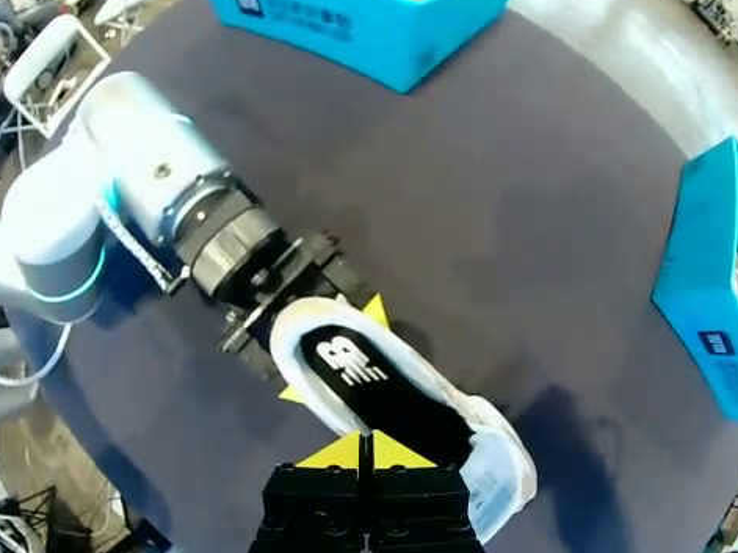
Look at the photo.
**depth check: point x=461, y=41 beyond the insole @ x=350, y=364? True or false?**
true

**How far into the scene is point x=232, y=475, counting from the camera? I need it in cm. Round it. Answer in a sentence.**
The range from the camera to point x=232, y=475 is 29 cm.

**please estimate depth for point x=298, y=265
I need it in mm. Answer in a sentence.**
From the lens, point x=298, y=265 is about 259 mm away.

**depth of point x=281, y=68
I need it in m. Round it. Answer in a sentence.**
The estimated depth of point x=281, y=68 from the camera is 0.37 m.

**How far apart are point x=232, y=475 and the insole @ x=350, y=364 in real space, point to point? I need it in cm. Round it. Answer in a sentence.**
Point x=232, y=475 and the insole @ x=350, y=364 are 19 cm apart.

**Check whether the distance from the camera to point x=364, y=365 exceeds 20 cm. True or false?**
true

